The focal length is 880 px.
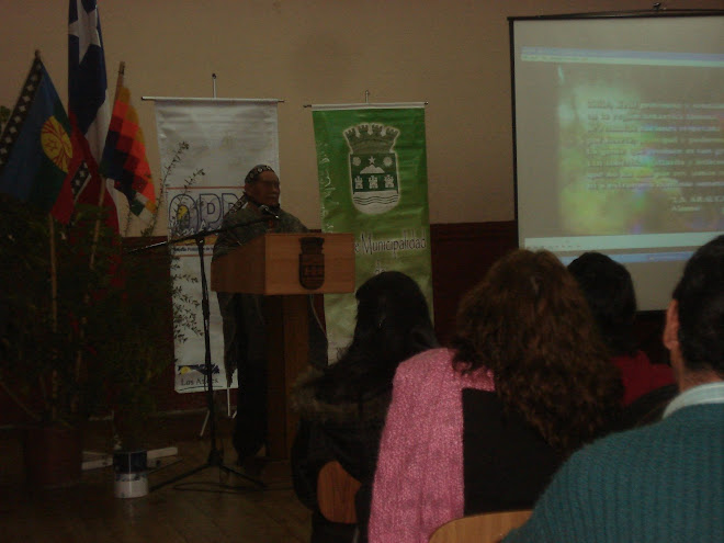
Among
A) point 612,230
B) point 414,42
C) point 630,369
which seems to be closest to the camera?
point 630,369

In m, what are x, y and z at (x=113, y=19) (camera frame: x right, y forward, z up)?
(-1.82, 6.47, 1.84)

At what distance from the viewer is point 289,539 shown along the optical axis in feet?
11.8

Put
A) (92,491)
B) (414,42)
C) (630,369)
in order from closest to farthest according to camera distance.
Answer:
(630,369) < (92,491) < (414,42)

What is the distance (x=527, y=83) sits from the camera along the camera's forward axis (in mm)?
5277

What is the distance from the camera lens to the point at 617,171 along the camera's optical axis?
537 centimetres

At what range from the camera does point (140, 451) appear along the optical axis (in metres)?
4.33

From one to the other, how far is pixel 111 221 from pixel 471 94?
3471 mm

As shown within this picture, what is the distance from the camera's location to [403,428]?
179 centimetres

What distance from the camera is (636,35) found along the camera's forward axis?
5375 mm

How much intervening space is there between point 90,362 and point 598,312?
2950mm

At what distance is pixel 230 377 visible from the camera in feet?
17.5

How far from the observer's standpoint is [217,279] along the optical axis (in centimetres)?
495

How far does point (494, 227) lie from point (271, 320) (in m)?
3.20

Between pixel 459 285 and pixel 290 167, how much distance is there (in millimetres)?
1694

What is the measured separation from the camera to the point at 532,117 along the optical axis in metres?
5.29

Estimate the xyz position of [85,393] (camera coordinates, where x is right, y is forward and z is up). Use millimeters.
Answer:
(-1453, 4641, -639)

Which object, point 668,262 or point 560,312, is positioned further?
point 668,262

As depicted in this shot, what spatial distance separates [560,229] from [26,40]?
12.8 feet

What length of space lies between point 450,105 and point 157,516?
448 centimetres

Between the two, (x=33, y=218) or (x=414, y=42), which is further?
(x=414, y=42)

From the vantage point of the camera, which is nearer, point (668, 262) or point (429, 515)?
point (429, 515)

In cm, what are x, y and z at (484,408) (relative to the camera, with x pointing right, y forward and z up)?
(24, 173, -27)
